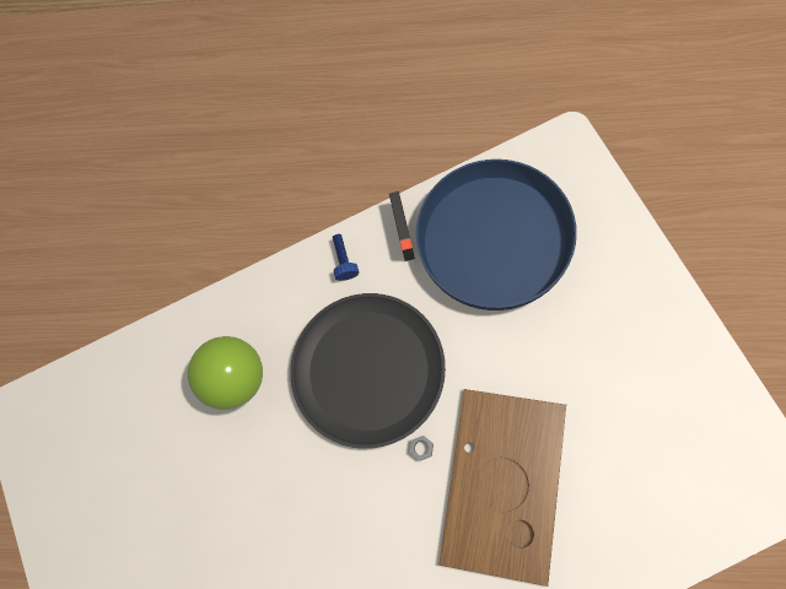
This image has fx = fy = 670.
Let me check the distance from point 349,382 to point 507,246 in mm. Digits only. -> 199
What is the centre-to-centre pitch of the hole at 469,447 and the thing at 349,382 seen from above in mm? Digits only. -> 116
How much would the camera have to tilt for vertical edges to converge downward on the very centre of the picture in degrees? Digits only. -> 17
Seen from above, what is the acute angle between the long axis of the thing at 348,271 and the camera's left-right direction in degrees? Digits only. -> 75
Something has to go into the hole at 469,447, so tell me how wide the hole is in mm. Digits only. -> 9
